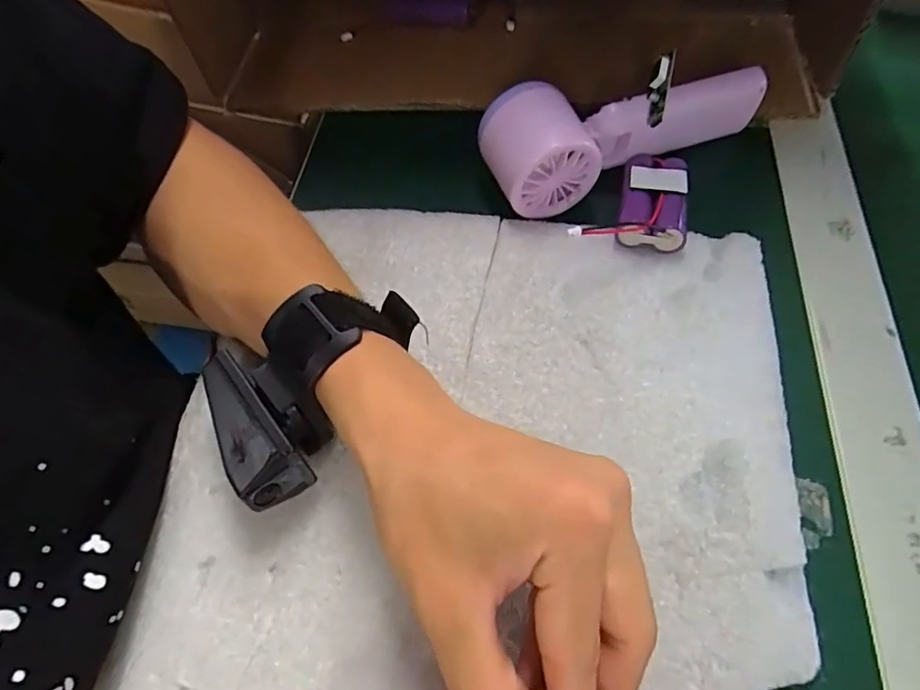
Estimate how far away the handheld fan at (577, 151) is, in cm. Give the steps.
Opposite edges: (500, 187), (760, 67)
Physical size ≈ 16.6 cm
Size in pixels = √((760 - 500)² + (187 - 67)²) = 286 px
Focal length ≈ 540 px
Depth = focal length · physical size / size in pixels = 540 · 16.6 / 286 = 31.3 cm
